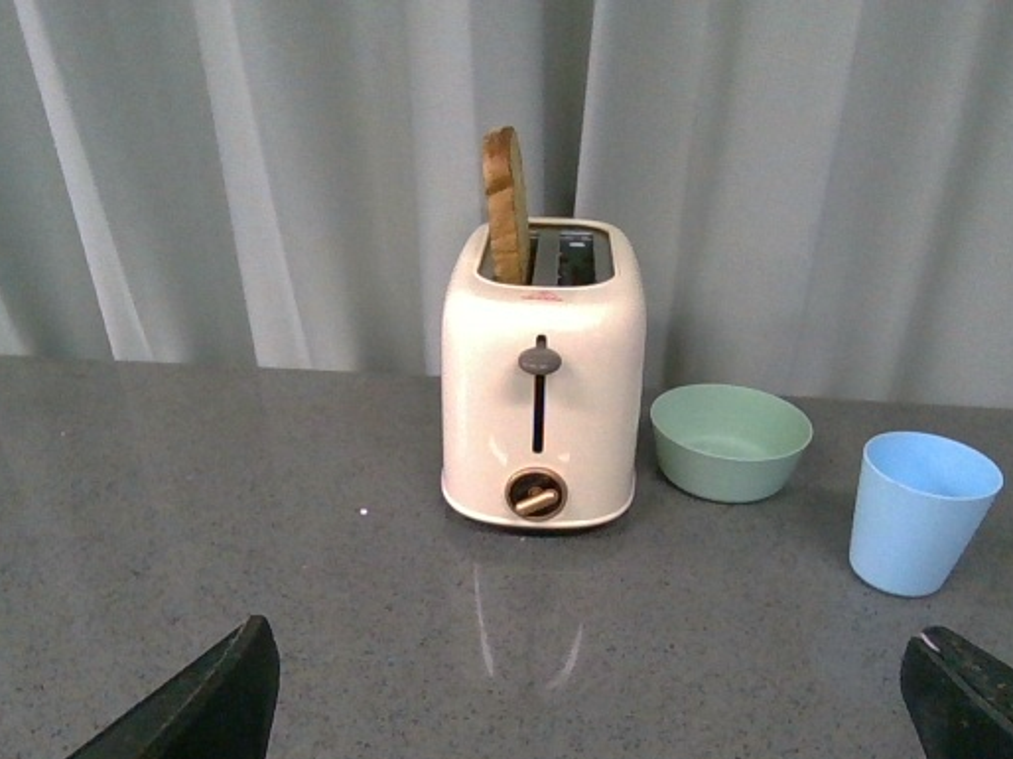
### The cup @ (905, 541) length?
10.4 cm

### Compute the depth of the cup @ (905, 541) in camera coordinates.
46.7 cm

